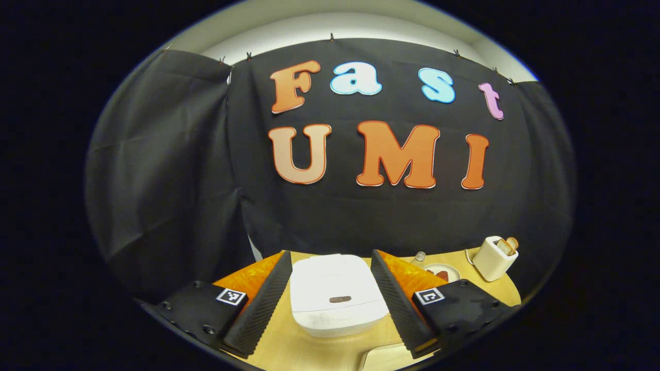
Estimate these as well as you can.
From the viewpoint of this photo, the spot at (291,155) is 76.7 cm away.
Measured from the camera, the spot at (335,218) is 78.8 cm away.
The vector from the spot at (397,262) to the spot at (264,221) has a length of 97.5 cm.
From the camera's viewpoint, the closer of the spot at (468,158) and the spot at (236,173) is the spot at (468,158).
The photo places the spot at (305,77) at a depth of 64.1 cm.
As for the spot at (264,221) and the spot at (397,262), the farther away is the spot at (264,221).
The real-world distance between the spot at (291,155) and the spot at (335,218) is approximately 40.5 cm.
